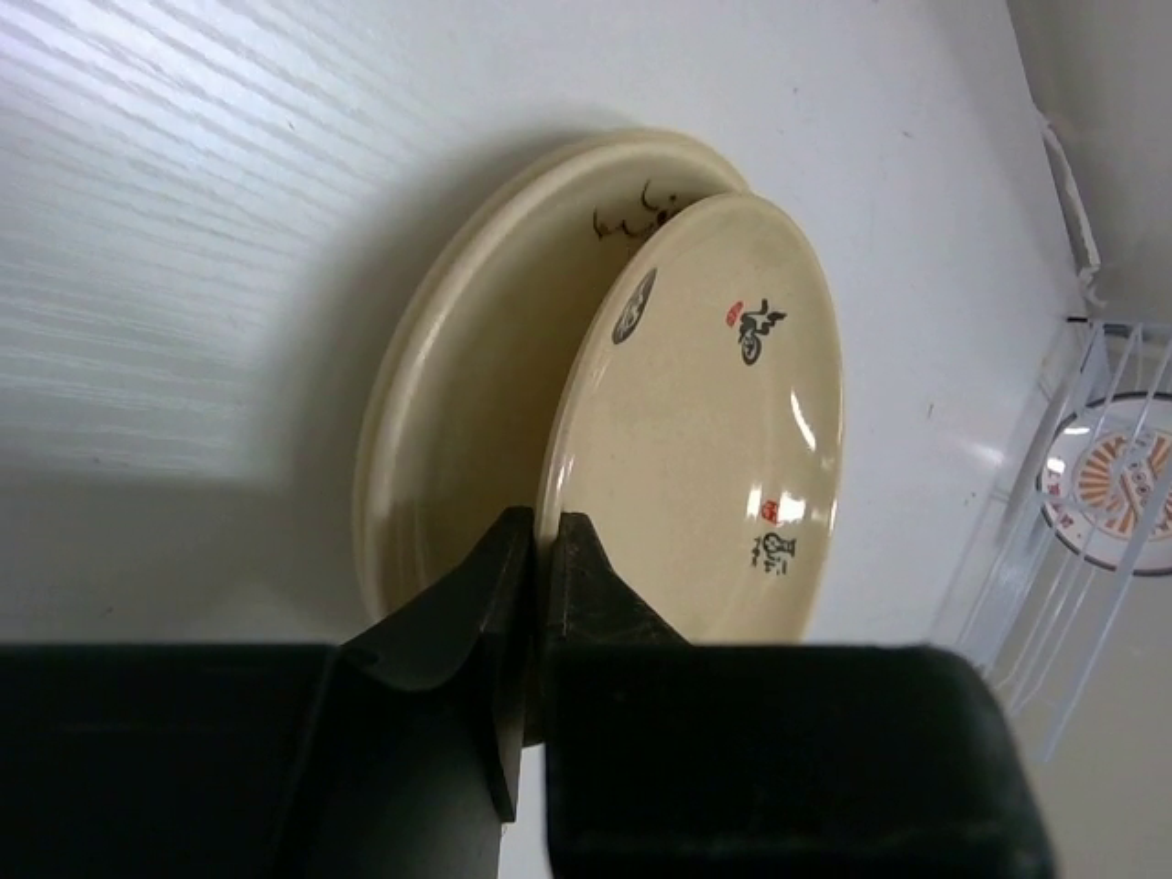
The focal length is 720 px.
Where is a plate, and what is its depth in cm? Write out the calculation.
Position in the image: (486, 343)
Endpoints: (359, 566), (655, 132)
Size in pixels = √((655 − 359)² + (566 − 132)²) = 525 px
Physical size ≈ 11.3 cm
Distance from the camera = focal length × physical size / size in pixels = 720 × 11.3 / 525 = 15.5 cm
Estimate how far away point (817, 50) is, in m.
0.223
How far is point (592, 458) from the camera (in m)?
0.168
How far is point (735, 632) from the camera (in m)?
0.229
